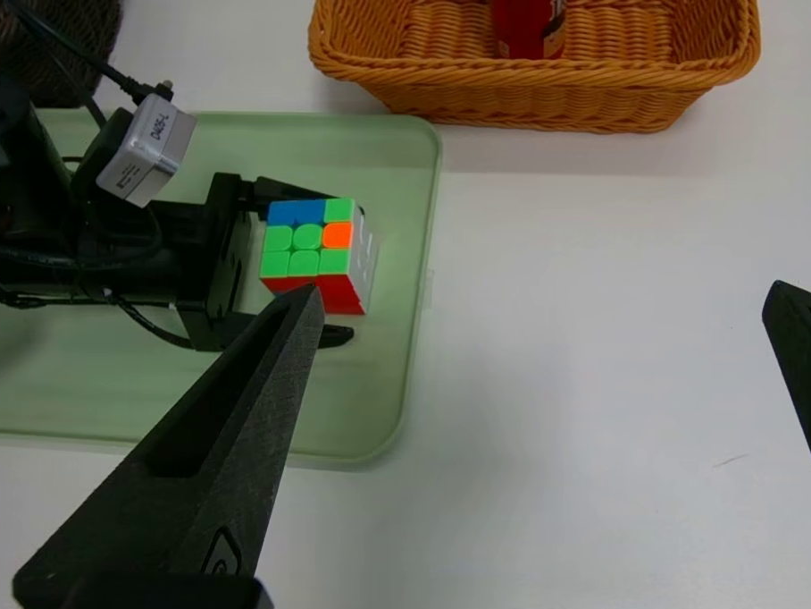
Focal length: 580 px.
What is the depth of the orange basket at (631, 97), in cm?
37.1
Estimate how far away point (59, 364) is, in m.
0.395
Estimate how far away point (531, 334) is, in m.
0.387
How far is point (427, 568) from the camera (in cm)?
33.1
